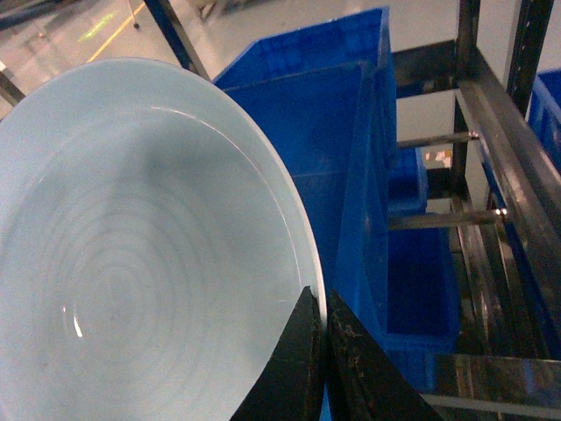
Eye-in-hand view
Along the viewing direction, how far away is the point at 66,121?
5.4 in.
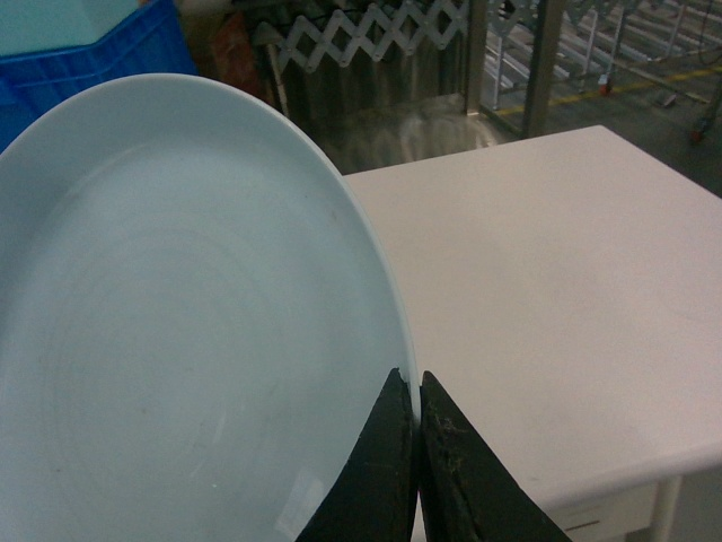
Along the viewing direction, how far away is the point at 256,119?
4.5 in.
